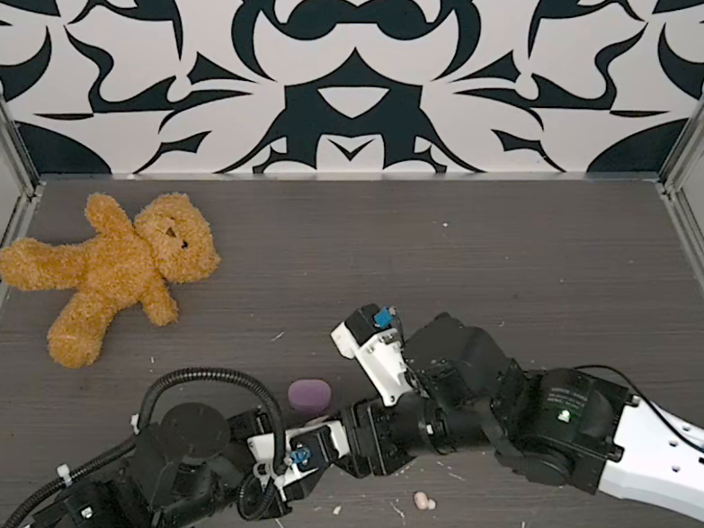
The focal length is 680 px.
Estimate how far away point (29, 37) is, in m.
1.052
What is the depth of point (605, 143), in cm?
122.8
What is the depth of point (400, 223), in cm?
122.1
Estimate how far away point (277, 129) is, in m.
1.212
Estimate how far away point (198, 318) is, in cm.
105.9
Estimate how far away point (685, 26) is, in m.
1.056
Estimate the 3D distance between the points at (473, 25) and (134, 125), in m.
0.595
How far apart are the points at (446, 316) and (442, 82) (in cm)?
68.5
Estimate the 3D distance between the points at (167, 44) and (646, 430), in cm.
87.7
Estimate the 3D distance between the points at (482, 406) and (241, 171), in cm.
84.9
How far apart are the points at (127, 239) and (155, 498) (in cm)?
55.5
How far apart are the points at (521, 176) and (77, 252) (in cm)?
79.6
